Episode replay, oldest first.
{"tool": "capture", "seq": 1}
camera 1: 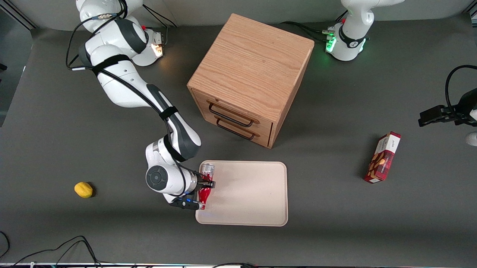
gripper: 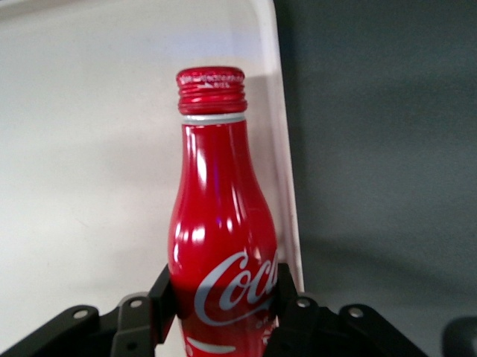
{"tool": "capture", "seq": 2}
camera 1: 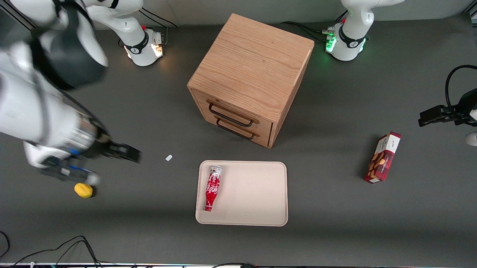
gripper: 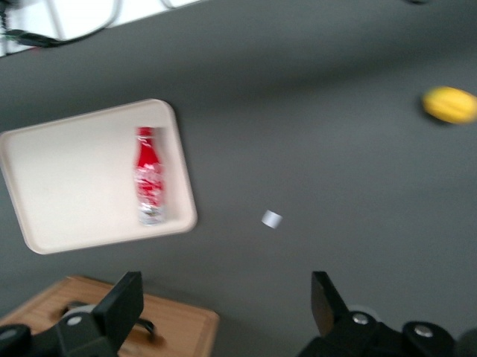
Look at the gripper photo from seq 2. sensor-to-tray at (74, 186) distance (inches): 23.3
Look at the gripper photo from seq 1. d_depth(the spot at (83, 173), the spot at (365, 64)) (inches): 1.8
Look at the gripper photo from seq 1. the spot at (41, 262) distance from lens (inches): 8.3
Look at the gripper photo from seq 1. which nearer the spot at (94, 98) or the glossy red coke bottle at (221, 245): glossy red coke bottle at (221, 245)
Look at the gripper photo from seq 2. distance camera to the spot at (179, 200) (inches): 22.9
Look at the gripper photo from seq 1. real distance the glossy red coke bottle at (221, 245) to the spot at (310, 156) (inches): 2.9
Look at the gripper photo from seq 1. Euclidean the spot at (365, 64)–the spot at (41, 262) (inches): 9.8
